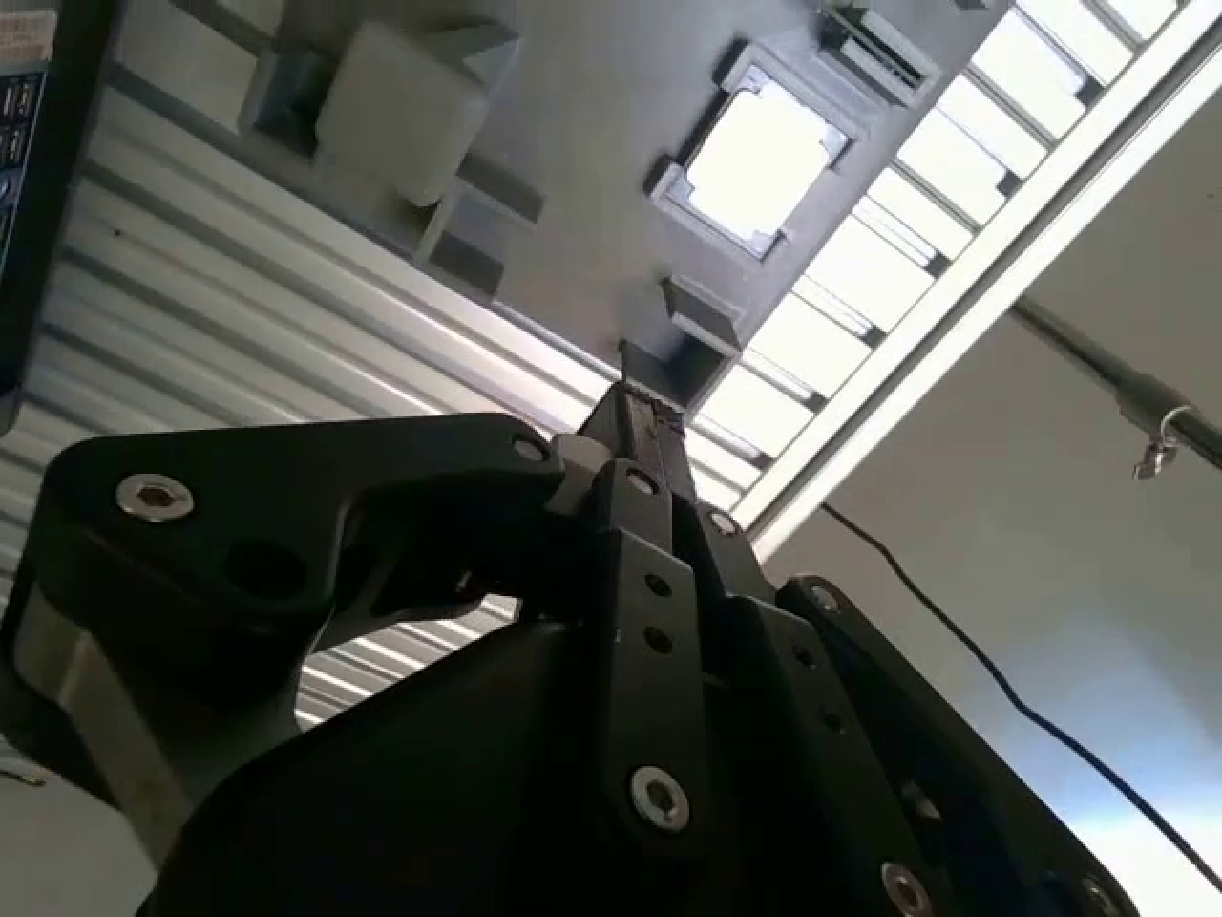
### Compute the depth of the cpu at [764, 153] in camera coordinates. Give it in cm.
approx. 28 cm

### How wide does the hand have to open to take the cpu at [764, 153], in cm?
approx. 4 cm

